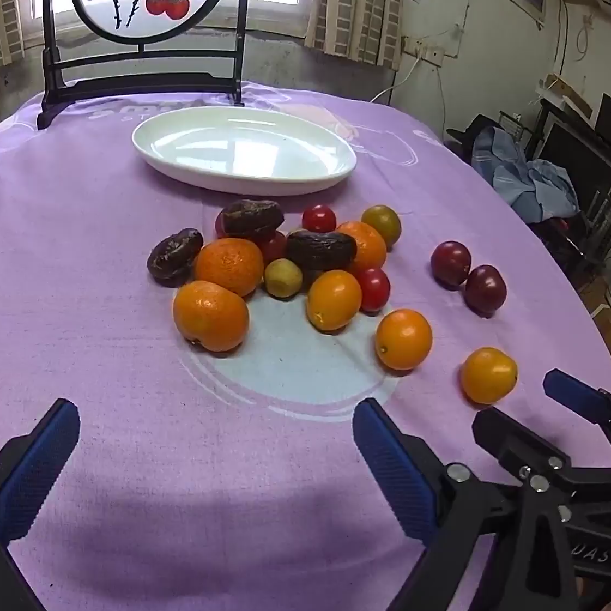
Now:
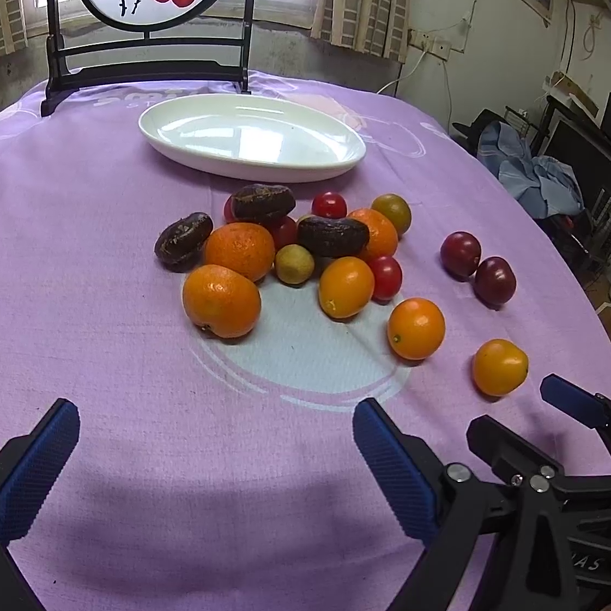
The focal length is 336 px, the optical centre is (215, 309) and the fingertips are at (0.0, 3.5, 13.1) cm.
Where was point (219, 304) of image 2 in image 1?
[207, 319]
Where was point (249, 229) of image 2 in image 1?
[238, 245]
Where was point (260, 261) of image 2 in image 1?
[249, 276]
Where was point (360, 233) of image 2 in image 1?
[347, 246]
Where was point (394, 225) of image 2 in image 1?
[383, 236]
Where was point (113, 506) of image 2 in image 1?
[106, 512]
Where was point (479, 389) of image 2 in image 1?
[468, 397]
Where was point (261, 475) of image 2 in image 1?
[250, 483]
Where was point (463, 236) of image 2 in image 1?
[453, 245]
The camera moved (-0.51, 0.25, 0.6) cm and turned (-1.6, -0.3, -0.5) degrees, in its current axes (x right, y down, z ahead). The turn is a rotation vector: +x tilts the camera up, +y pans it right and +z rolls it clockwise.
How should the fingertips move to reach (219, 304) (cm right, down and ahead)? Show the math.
In image 1: (207, 319)
Lens distortion: small
With the camera's turn undone = (207, 319) rotated by (1.6, 0.3, 0.5) degrees = (209, 310)
Shift in x = 209 - 219 = -10 px
Pixels from centre = 209 - 215 = -6 px
Depth = (focal length * move right - pixels from centre * move ahead) / shift = (336 * (-0.51) - (-6) * 0.6) / (-10) = (-171.36 - (-3.6)) / (-10) = -167.76 / (-10) = 16.8 cm
Right of the camera = (x - centre x) * depth / focal length = (219 - 215) * 16.8 / 336 = 0.2 cm
Down from the camera = (y - centre y) * depth / focal length = (304 - 309) * 16.8 / 336 = -0.2 cm
Offset = (right, down, depth) - fingertips = (0.2, -0.2, 16.8) - (0.0, 3.5, 13.1) = (0.2, -3.7, 3.7) cm
If I closed now, would that point be between the fingertips? no
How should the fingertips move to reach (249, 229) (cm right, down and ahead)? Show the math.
In image 1: (238, 245)
Lens distortion: small
With the camera's turn undone = (238, 245) rotated by (1.6, 0.3, 0.5) degrees = (241, 235)
Shift in x = 241 - 249 = -8 px, too small to triangulate
Depth: about 20.3 cm
Right of the camera: about 2.2 cm
Down from the camera: about -4.9 cm
Offset = (right, down, depth) - fingertips = (2.2, -4.9, 20.3) - (0.0, 3.5, 13.1) = (2.2, -8.4, 7.2) cm
If I closed now, would that point be between the fingertips? no
